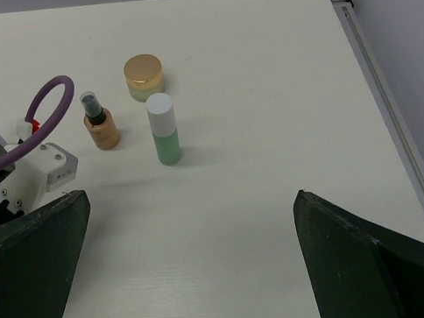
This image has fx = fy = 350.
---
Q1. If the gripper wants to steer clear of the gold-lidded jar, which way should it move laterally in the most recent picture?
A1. Right

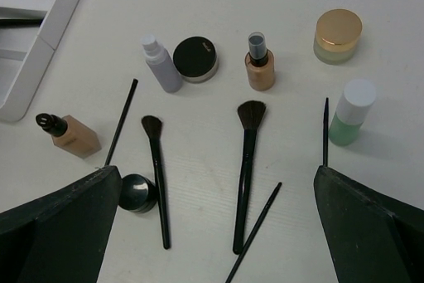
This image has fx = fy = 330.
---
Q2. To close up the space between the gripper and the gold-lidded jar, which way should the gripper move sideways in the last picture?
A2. Right

